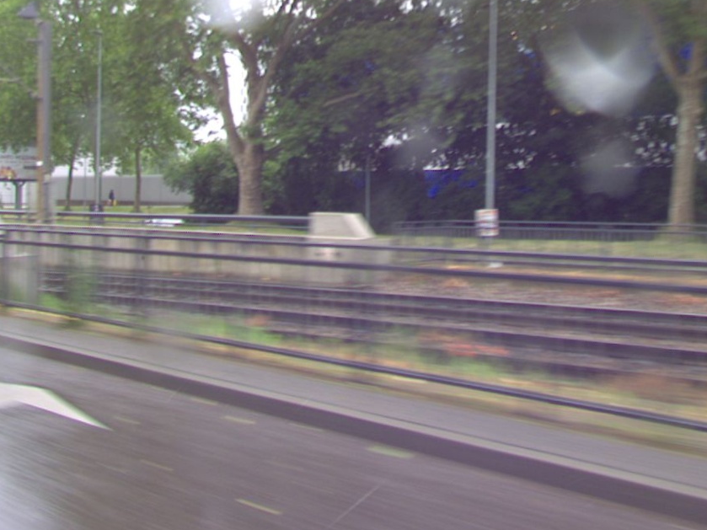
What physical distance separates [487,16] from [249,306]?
22821mm

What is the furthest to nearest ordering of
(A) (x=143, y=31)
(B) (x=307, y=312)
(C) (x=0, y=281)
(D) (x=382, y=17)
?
(D) (x=382, y=17)
(A) (x=143, y=31)
(B) (x=307, y=312)
(C) (x=0, y=281)

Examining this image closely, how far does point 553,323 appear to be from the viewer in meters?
11.5

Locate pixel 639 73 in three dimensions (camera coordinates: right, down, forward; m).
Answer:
(12.10, -7.86, 34.51)

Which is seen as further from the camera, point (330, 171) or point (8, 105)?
point (330, 171)

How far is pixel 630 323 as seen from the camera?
12.0 meters

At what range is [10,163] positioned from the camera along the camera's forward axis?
52.6 m

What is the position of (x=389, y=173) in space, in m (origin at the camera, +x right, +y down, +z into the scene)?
(2.27, -5.49, 51.86)

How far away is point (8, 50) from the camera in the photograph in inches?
1779

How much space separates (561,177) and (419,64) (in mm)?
8217

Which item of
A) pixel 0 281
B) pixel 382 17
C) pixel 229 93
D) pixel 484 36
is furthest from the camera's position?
pixel 382 17

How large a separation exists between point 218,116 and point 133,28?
9070 millimetres

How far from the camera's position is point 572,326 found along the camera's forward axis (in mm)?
11345

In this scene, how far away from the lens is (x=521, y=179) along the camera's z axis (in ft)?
156

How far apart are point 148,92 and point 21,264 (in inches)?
1500

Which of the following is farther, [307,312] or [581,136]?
[581,136]

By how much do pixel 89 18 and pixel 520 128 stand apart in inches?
987

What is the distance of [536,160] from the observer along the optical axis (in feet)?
155

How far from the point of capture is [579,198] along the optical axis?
3943 centimetres

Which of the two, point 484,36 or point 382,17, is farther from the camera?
point 382,17

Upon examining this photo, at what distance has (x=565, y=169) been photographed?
38162mm

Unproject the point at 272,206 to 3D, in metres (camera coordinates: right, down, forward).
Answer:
(-4.97, -3.63, 52.49)

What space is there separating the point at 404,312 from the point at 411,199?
32.9 meters
